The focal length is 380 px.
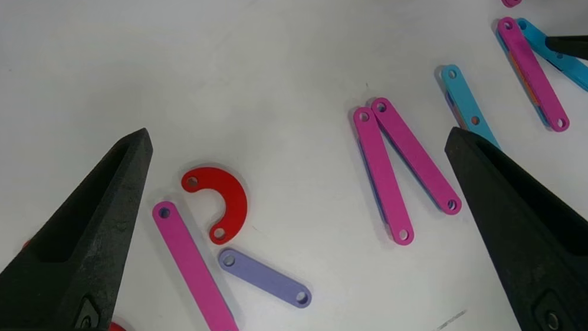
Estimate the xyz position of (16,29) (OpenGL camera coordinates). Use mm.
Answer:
(-240, 118, -310)

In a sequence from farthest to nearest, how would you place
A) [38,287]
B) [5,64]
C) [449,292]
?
[449,292], [5,64], [38,287]

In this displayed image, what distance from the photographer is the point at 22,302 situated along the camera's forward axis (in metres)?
0.06

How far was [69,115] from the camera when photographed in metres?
0.31

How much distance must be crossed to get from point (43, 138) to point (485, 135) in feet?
1.32

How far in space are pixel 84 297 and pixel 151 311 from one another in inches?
10.37

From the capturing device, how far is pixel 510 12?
40.9cm

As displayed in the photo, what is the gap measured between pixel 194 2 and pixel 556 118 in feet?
1.23

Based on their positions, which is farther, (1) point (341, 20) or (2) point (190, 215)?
(1) point (341, 20)

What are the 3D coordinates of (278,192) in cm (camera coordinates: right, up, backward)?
(-1.4, -2.4, -34.0)

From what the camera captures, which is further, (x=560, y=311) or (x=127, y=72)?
(x=127, y=72)

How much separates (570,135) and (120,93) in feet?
1.47

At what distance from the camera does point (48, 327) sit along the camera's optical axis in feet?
0.20

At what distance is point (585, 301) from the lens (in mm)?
73

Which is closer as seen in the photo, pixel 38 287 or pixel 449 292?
pixel 38 287

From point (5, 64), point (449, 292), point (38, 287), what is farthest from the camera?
point (449, 292)

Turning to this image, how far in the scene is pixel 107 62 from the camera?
32.2 cm

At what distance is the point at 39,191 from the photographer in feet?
0.99

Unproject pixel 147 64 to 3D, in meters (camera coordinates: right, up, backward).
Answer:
(-0.131, 0.090, -0.329)

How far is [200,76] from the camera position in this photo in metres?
0.34

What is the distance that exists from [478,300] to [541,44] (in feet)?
0.88

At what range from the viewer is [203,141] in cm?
33.1

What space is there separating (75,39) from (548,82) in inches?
17.98
